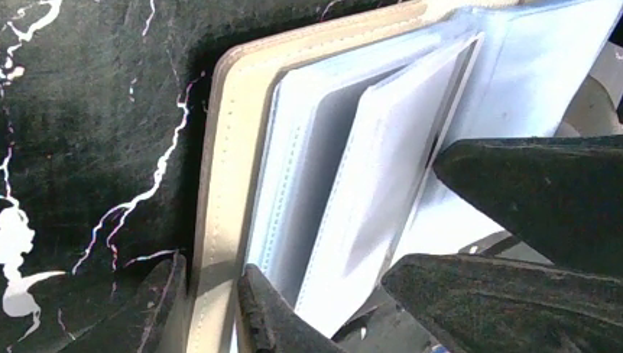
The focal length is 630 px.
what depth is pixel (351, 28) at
0.135 m.
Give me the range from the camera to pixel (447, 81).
0.163 m.
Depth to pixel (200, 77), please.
0.119 m.
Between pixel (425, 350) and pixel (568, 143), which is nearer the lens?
Pixel (568, 143).
